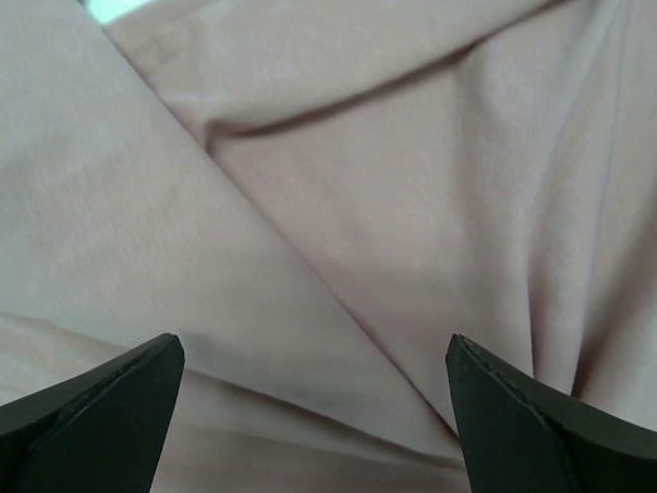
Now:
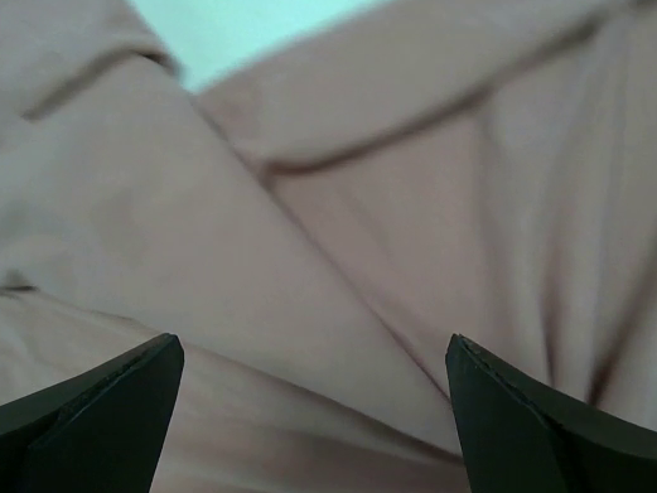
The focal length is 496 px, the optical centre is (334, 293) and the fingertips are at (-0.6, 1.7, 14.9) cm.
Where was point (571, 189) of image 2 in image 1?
[564, 166]
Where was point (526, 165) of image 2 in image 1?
[515, 135]
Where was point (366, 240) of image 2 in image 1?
[330, 217]
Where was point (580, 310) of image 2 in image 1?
[570, 300]
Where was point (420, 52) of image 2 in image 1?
out of view
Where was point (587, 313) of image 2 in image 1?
[577, 303]
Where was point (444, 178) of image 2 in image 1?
[422, 146]
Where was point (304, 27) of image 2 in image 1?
out of view
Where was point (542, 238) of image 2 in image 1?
[532, 221]
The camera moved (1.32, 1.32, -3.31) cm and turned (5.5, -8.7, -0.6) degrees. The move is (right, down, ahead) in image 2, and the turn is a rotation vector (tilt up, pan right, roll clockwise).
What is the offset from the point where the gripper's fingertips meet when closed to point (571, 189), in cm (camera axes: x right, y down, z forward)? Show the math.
Same point in image 1: (564, 166)
Lens distortion: small
Corrected for the turn = (564, 166) rotated by (-5.5, 8.7, 0.6) degrees = (658, 210)
Shift in x = 658 - 571 = 87 px
Pixels from centre = 658 - 334 = 324 px
Depth = (focal length * move right - pixels from centre * move ahead) / shift = (496 * 1.32 - 324 * (-3.31)) / 87 = (654.72 - (-1072.44)) / 87 = 1727.16 / 87 = 19.9 cm
Right of the camera = (x - centre x) * depth / focal length = (571 - 334) * 19.9 / 496 = 9.5 cm
Down from the camera = (y - centre y) * depth / focal length = (189 - 293) * 19.9 / 496 = -4.2 cm
Offset = (right, down, depth) - fingertips = (9.5, -4.2, 19.9) - (-0.6, 1.7, 14.9) = (10.1, -5.9, 5.0) cm
Would closing now pinch that exact spot? no
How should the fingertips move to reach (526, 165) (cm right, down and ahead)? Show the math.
Same point in image 1: (515, 135)
Lens distortion: small
Corrected for the turn = (515, 135) rotated by (-5.5, 8.7, 0.6) degrees = (601, 179)
Shift in x = 601 - 526 = 75 px
Pixels from centre = 601 - 334 = 267 px
Depth = (focal length * move right - pixels from centre * move ahead) / shift = (496 * 1.32 - 267 * (-3.31)) / 75 = (654.72 - (-883.77)) / 75 = 1538.49 / 75 = 20.5 cm
Right of the camera = (x - centre x) * depth / focal length = (526 - 334) * 20.5 / 496 = 7.9 cm
Down from the camera = (y - centre y) * depth / focal length = (165 - 293) * 20.5 / 496 = -5.3 cm
Offset = (right, down, depth) - fingertips = (7.9, -5.3, 20.5) - (-0.6, 1.7, 14.9) = (8.5, -7.0, 5.6) cm
Would closing now pinch that exact spot? no
